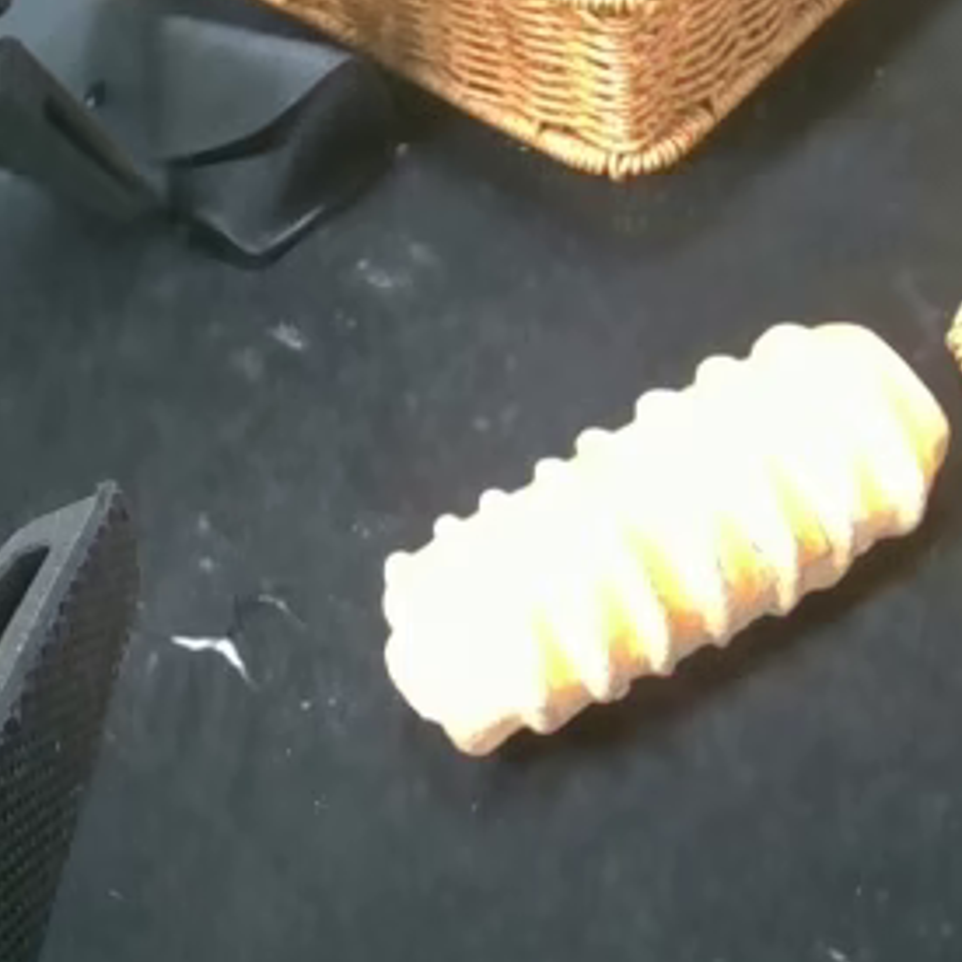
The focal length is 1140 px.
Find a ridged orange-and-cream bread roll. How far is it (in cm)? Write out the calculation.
Pixel: (715, 508)
Edge pixels: (403, 690), (919, 381)
Apparent size = √((919 - 403)² + (690 - 381)²) = 601 px
Actual size ≈ 14.5 cm
Depth = focal length · actual size / apparent size = 1140 · 14.5 / 601 = 27.5 cm
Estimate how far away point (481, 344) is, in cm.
34.2
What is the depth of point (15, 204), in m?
0.416
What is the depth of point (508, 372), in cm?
33.4
